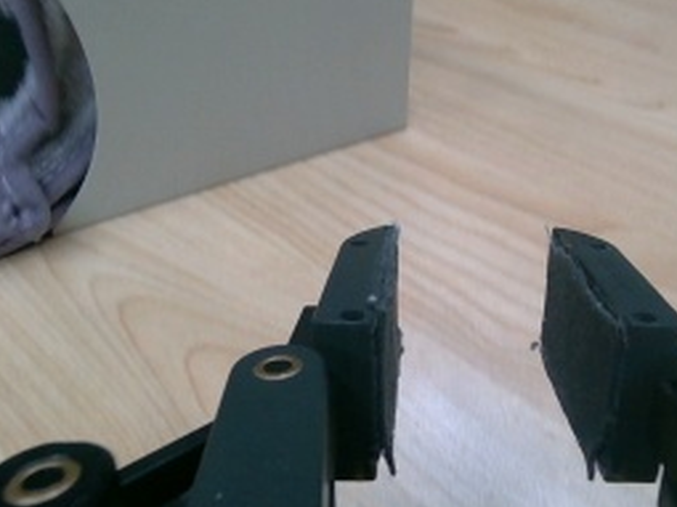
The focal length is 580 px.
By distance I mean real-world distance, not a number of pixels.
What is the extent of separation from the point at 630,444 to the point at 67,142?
0.181m

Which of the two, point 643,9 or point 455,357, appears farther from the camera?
point 643,9

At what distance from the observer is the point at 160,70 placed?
19.1 centimetres

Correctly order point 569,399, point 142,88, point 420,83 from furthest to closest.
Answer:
1. point 420,83
2. point 142,88
3. point 569,399

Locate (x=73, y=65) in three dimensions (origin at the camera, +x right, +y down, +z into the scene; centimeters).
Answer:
(-7.7, -5.5, 18.3)

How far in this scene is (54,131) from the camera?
0.624 ft

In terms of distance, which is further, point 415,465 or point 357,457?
point 415,465

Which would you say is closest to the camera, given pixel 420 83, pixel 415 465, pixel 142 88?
pixel 415 465

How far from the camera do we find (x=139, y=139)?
0.200m

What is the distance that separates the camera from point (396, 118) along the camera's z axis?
0.786 ft

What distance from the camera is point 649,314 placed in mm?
71

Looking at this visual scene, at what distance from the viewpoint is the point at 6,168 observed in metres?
0.188

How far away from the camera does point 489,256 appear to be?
0.621 ft

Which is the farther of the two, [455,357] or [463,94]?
[463,94]

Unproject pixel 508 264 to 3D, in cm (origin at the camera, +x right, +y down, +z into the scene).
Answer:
(5.7, 0.4, 18.6)

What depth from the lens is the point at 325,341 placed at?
7.7 cm

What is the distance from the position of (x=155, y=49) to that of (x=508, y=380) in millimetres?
145

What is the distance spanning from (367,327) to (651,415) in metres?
0.040

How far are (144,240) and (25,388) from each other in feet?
0.191

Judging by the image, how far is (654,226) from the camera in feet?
0.638

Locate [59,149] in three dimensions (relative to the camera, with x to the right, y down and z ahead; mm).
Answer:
(-85, -32, 193)

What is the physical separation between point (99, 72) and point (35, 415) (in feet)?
0.324

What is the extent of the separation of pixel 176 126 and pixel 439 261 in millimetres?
98
